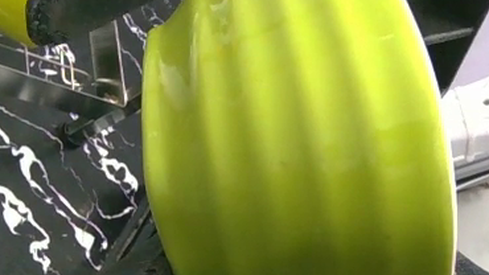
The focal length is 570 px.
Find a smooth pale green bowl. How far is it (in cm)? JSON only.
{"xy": [300, 172], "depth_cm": 8.9}
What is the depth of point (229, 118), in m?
0.09
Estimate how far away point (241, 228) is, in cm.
9.5
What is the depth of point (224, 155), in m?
0.09
